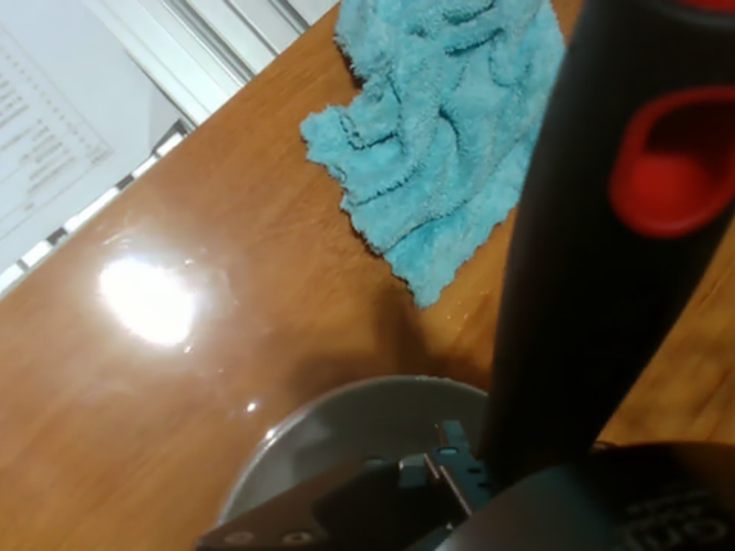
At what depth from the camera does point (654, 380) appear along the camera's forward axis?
43.5 cm

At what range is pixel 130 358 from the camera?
372mm

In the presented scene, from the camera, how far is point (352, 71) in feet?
1.350

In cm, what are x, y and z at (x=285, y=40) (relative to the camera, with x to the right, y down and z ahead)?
(-4.8, -13.8, 40.8)

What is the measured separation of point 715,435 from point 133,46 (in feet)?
1.386

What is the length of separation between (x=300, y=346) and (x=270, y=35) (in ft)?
0.597

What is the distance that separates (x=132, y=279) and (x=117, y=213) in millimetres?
37

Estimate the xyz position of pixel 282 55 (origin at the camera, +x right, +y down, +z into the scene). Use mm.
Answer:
(-49, -127, 404)

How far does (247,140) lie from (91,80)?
0.290 feet

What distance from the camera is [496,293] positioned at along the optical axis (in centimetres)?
41.9

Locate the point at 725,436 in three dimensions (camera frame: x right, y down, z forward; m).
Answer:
(0.228, 0.103, 0.441)

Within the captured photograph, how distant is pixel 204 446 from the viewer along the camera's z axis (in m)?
0.376

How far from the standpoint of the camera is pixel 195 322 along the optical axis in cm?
38.0

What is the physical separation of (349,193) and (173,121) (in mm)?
105

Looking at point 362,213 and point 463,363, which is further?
point 463,363

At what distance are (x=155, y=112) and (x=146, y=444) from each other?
0.592 ft

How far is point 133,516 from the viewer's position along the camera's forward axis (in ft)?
1.198

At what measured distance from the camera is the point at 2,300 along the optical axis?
0.361m

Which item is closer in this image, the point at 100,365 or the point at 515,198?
the point at 100,365

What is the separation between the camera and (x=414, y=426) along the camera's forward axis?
327 millimetres

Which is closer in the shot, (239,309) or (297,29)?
(239,309)
